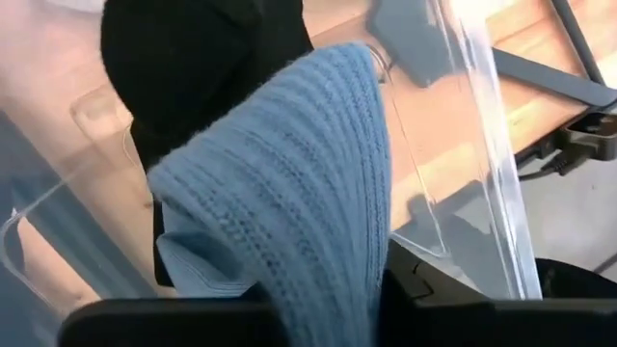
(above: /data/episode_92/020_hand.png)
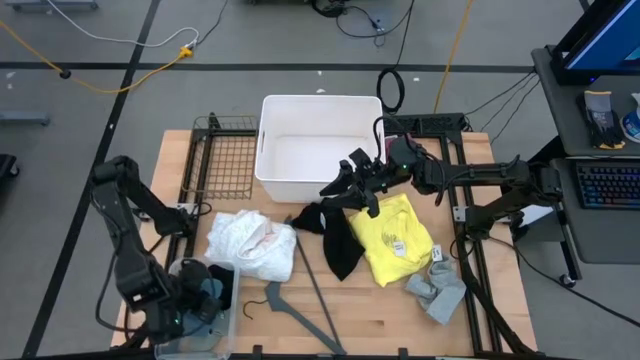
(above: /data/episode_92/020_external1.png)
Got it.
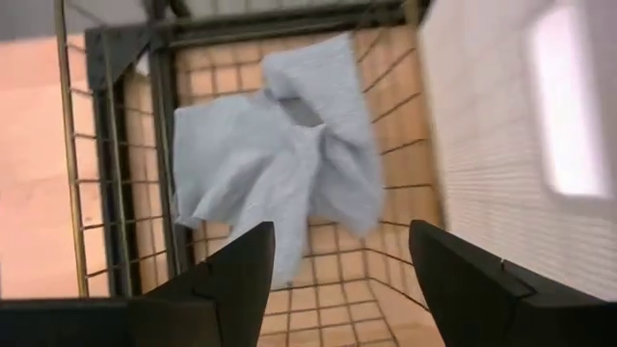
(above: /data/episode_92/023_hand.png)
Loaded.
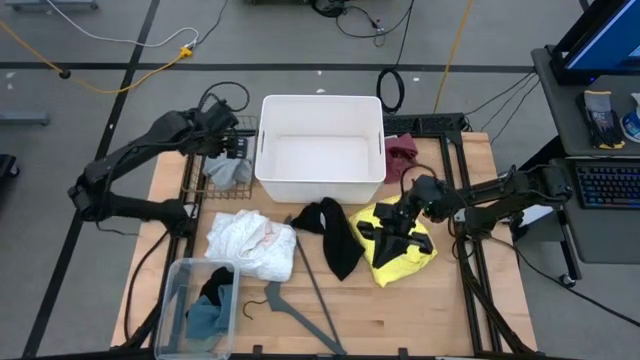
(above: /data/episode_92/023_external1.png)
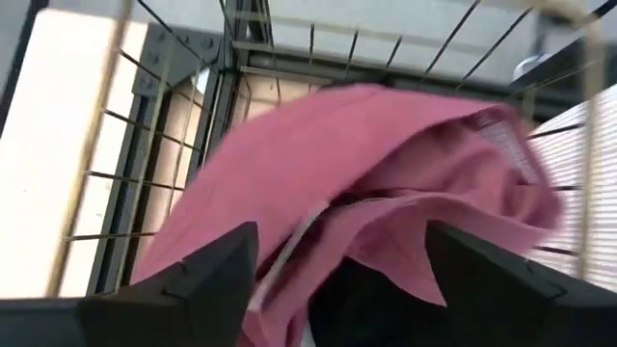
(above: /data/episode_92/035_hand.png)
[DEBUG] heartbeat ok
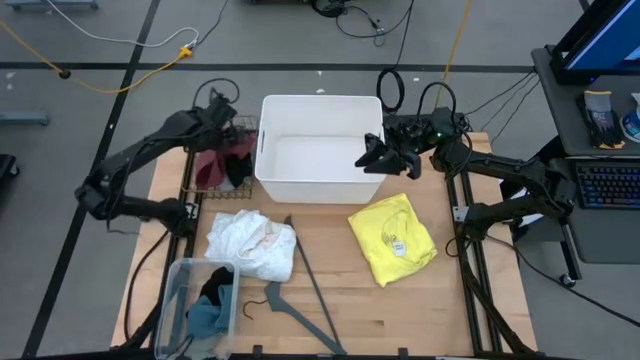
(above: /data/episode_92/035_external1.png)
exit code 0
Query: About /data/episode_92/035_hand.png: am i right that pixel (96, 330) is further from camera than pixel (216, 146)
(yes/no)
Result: No
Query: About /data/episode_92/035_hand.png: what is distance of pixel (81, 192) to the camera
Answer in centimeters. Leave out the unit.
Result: 13.7
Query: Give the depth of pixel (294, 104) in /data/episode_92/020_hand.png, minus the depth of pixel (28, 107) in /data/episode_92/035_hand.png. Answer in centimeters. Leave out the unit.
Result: -20.5
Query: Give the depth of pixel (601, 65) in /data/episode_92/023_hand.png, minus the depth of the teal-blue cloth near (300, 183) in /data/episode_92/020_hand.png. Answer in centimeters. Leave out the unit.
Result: 4.9
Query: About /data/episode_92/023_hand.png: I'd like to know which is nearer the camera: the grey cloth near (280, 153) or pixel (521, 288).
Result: pixel (521, 288)
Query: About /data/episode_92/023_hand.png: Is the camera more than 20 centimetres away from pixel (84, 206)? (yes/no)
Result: Yes
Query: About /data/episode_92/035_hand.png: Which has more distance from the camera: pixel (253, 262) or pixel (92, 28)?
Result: pixel (92, 28)
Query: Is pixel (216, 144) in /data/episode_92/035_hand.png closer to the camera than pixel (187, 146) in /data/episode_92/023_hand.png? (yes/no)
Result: Yes
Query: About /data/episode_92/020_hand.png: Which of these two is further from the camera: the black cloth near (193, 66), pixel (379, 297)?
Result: black cloth near (193, 66)
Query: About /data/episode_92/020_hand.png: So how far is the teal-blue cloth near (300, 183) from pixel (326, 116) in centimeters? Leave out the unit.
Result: 1.6
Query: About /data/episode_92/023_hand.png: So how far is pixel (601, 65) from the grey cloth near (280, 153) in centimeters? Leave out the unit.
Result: 22.1
